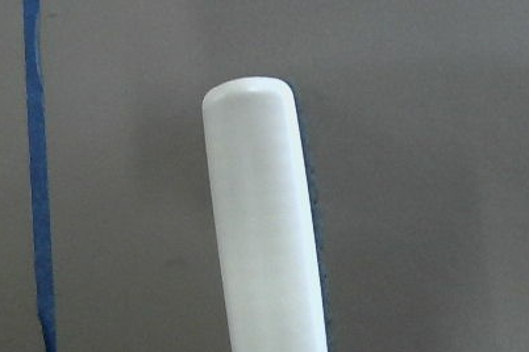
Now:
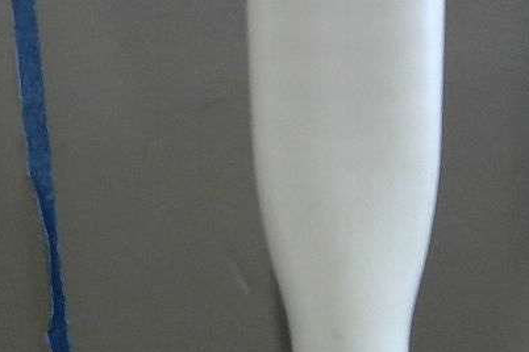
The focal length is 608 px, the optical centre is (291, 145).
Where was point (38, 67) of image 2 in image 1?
[48, 229]
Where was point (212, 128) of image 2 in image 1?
[175, 279]
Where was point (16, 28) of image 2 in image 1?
[33, 199]
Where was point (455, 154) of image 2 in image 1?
[359, 304]
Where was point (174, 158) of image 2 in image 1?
[146, 301]
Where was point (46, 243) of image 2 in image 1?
out of view
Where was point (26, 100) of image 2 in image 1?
[38, 254]
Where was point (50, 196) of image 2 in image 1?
[52, 329]
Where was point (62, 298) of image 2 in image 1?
out of view
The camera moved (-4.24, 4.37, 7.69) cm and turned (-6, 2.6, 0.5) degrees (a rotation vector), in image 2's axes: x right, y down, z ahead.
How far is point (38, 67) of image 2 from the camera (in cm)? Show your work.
Match in image 1: (48, 229)
Lens distortion: small
Corrected for the turn = (48, 229) rotated by (6, -2.6, -0.5) degrees = (18, 168)
Shift in y = 168 - 67 = 101 px
Pixels from centre = 168 - 145 = 23 px
Depth = (focal length * move down - pixels from centre * move ahead) / shift = (608 * 4.37 - 23 * 7.69) / 101 = (2656.96 - 176.87) / 101 = 2480.09 / 101 = 24.6 cm
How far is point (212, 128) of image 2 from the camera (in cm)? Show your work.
Match in image 1: (175, 279)
Lens distortion: small
Corrected for the turn = (175, 279) rotated by (6, -2.6, -0.5) degrees = (149, 216)
Shift in y = 216 - 128 = 88 px
Pixels from centre = 216 - 145 = 71 px
Depth = (focal length * move down - pixels from centre * move ahead) / shift = (608 * 4.37 - 71 * 7.69) / 88 = (2656.96 - 545.99) / 88 = 2110.97 / 88 = 24.0 cm
